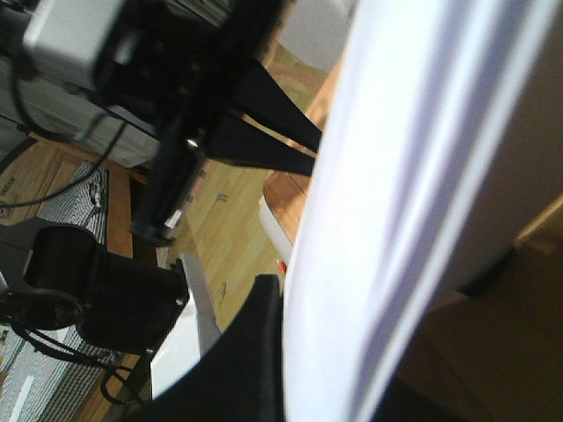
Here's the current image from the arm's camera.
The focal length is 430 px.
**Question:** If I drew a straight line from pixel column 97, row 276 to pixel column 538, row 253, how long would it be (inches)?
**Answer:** 15.1 in

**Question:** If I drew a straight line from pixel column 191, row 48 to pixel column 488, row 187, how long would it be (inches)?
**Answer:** 6.0 in

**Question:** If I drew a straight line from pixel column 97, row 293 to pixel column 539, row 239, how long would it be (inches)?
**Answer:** 15.3 in

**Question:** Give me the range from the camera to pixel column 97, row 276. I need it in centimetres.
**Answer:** 43.8 cm

